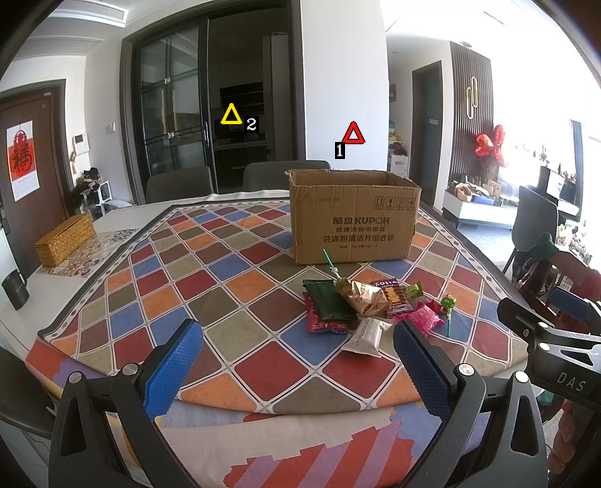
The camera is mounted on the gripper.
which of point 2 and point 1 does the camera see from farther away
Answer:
That's point 2.
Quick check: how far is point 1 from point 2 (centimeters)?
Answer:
Just about 267.8 cm.
